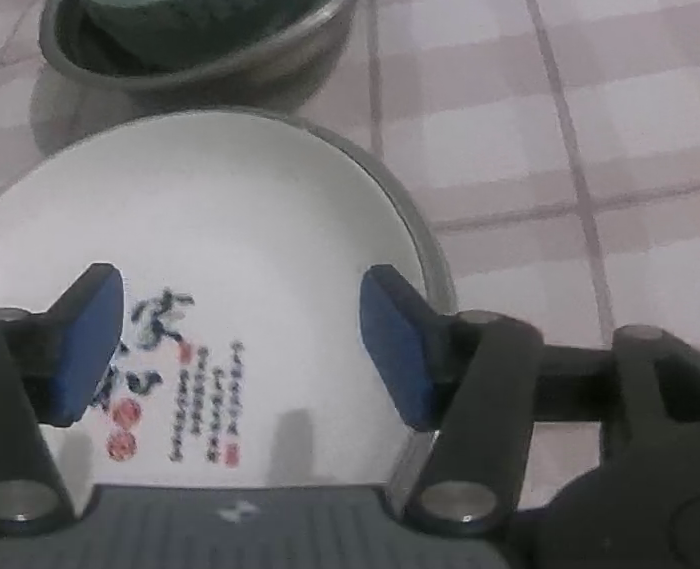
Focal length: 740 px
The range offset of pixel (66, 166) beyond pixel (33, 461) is 20.0cm.
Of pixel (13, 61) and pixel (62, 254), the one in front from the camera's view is pixel (62, 254).
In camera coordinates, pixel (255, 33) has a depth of 29.5cm.
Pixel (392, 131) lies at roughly 29.1cm from the camera.
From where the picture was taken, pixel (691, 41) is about 27.6cm away.
